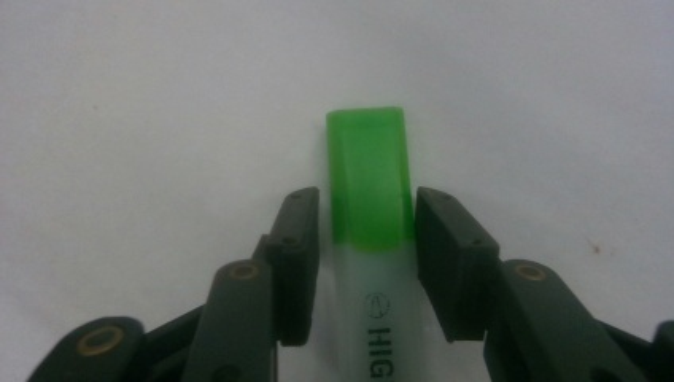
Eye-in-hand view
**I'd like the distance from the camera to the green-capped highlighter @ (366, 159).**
The green-capped highlighter @ (366, 159) sits about 0.099 m away.

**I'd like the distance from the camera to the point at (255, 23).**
The point at (255, 23) sits about 0.119 m away.

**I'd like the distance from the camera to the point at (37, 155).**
The point at (37, 155) sits about 0.117 m away.

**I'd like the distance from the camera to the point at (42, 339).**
The point at (42, 339) sits about 0.112 m away.

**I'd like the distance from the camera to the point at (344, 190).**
The point at (344, 190) sits about 0.098 m away.

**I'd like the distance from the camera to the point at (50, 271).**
The point at (50, 271) sits about 0.114 m away.

